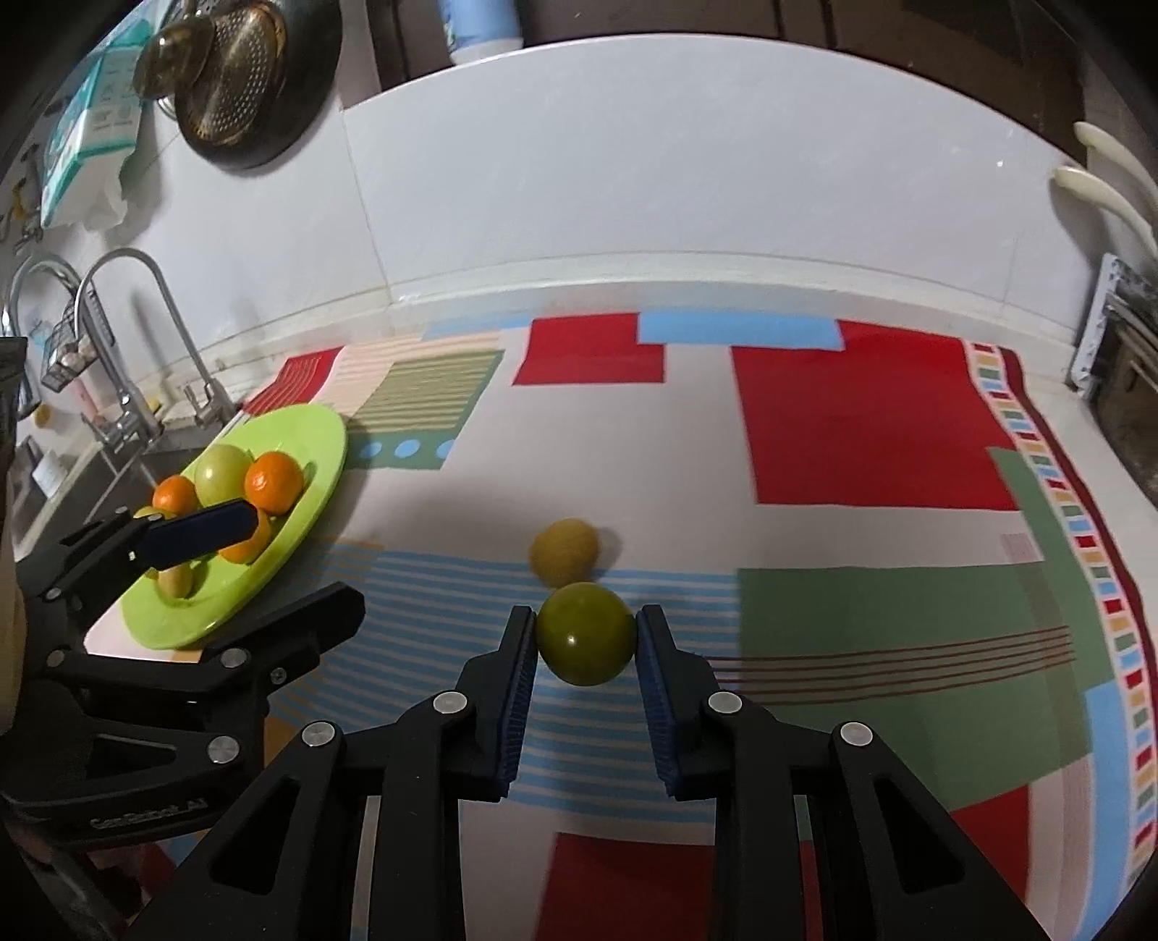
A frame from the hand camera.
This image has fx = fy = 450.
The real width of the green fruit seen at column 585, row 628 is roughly 3cm.
